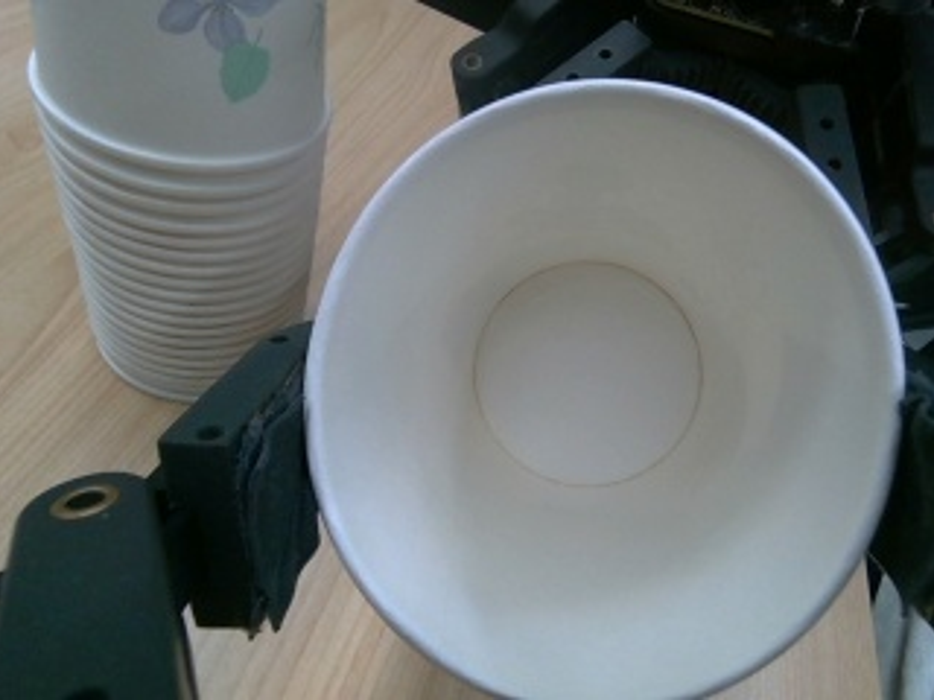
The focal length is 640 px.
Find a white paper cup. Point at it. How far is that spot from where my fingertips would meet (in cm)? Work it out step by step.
Where the fingertips would meet: pixel (561, 361), depth ≈ 11.2 cm
White paper cup: pixel (605, 354), depth ≈ 12.8 cm
Ahead = object depth - fingertip depth = 12.8 - 11.2 = 1.6 cm
Right of the fingertips ≈ 1.0 cm
Down from the fingertips ≈ -0.1 cm
Straight-line distance = sqrt(ahead^2 + right^2 + down^2) = sqrt(1.6^2 + 1.0^2 + (-0.1)^2) = 1.9 cm
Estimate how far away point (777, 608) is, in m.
0.078
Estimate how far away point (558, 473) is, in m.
0.133
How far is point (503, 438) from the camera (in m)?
0.135
